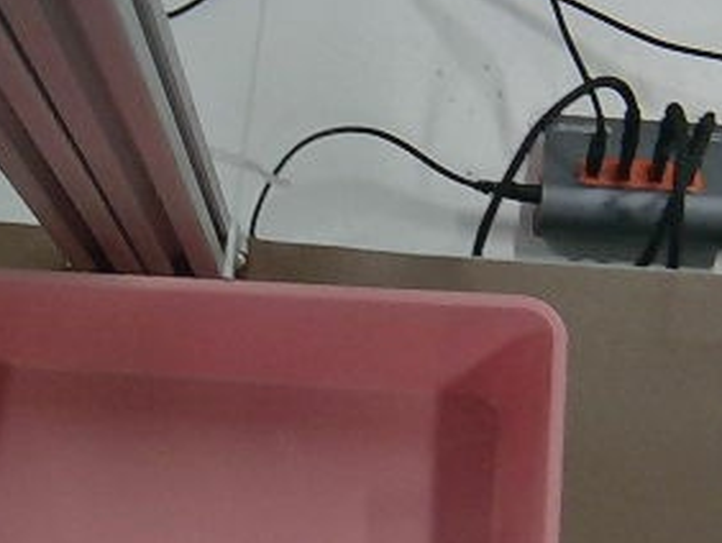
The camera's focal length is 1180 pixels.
> From this vantage point, how far off is the surface at (90, 531)?
1: 46 centimeters
2: 26 centimeters
1: 46 centimeters
> Find the distance between the surface at (582, 300) and the camera.
1: 23 centimeters
2: 49 centimeters
2: 49 centimeters
> Please verify whether the lens is less than 22 centimeters from the surface at (57, 472).
1: No
2: Yes
1: No
